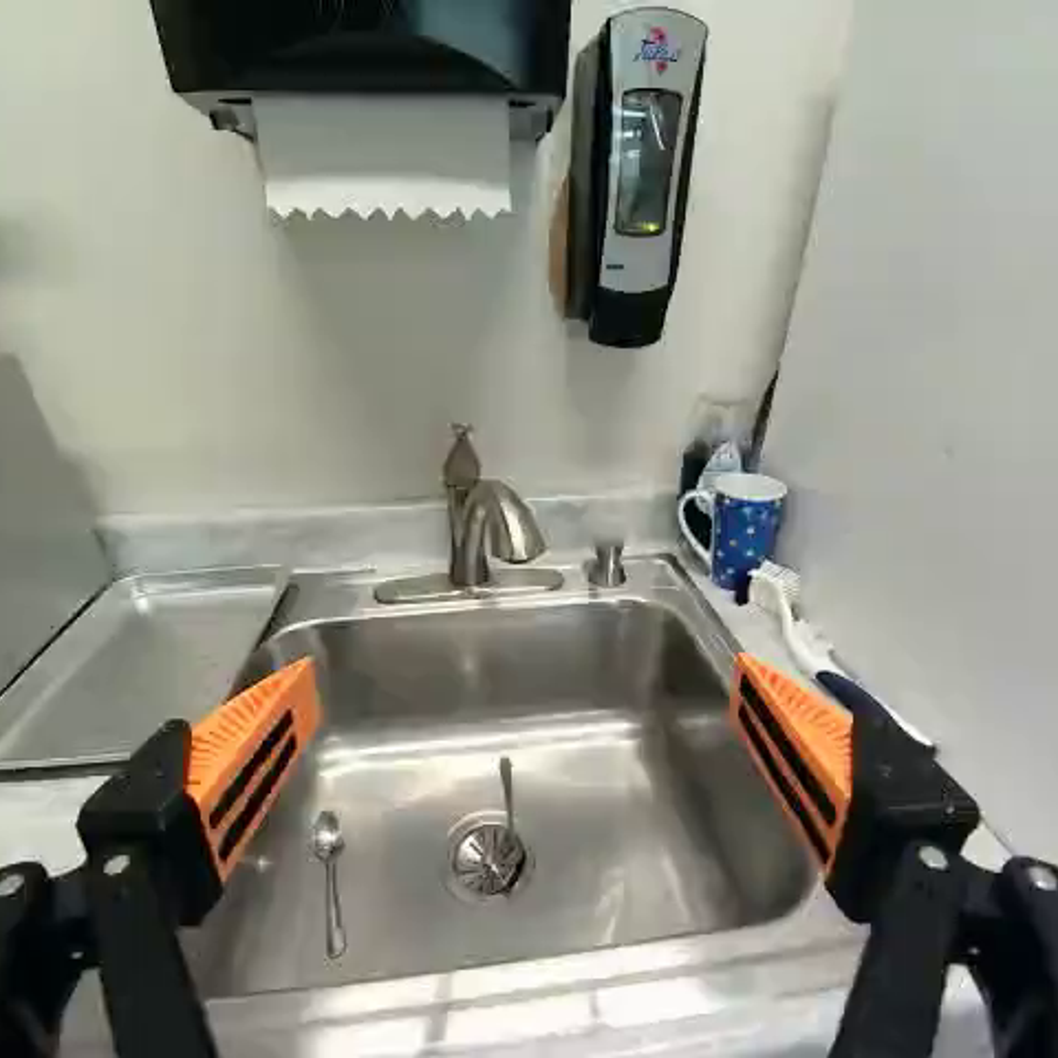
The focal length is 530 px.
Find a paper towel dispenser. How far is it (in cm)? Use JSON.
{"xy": [228, 49], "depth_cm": 35.7}
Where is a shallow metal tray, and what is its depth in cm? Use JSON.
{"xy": [155, 651], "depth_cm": 62.1}
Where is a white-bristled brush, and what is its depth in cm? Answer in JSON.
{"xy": [772, 583], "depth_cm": 65.6}
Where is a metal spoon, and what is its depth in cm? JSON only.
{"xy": [327, 838], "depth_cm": 62.4}
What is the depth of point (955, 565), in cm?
44.1
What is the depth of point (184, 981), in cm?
8.5
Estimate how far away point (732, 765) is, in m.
0.537
